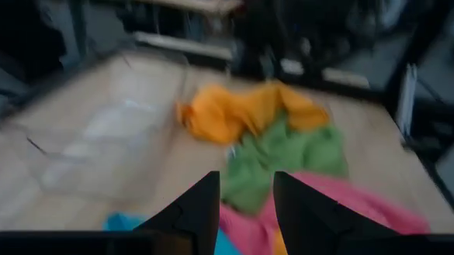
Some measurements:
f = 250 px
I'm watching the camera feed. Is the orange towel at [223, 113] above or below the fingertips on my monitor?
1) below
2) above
2) above
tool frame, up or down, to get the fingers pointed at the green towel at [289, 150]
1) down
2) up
1) down
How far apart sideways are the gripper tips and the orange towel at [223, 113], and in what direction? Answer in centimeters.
2.0 cm to the left
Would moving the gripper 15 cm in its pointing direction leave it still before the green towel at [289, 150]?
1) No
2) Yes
2) Yes
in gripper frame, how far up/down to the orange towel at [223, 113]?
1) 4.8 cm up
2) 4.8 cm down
2) 4.8 cm down
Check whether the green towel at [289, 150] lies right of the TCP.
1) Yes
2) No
1) Yes
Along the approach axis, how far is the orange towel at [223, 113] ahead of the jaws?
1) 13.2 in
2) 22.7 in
1) 13.2 in
